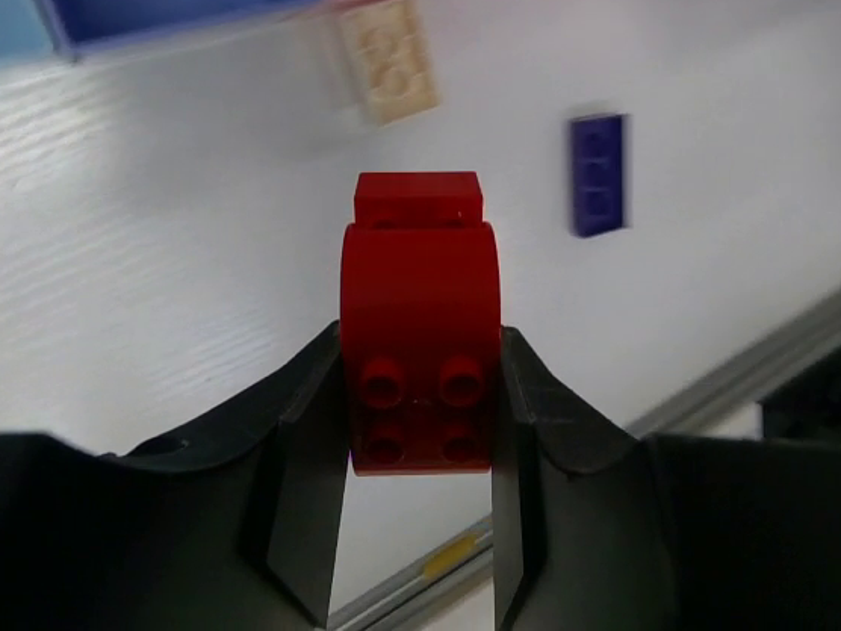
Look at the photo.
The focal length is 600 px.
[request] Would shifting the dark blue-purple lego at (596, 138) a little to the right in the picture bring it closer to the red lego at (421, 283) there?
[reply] no
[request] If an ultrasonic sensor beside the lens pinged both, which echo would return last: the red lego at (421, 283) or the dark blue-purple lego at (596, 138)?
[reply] the dark blue-purple lego
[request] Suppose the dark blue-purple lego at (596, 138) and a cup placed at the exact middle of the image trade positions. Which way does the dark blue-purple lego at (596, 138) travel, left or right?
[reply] left
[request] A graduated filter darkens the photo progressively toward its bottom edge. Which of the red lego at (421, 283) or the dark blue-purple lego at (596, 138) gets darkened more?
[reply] the red lego
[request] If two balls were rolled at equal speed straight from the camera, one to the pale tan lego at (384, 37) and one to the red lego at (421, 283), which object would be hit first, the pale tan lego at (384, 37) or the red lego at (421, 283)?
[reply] the red lego
